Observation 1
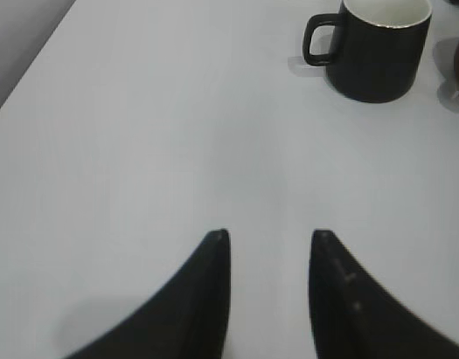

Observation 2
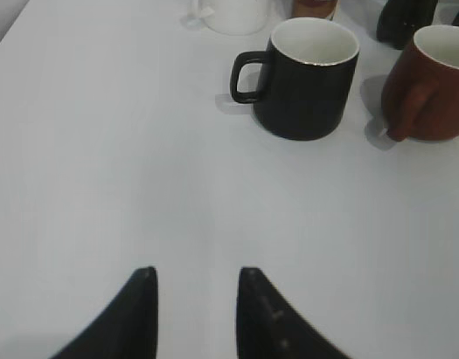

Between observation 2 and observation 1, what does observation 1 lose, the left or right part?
right

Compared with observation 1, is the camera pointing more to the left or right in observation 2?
right

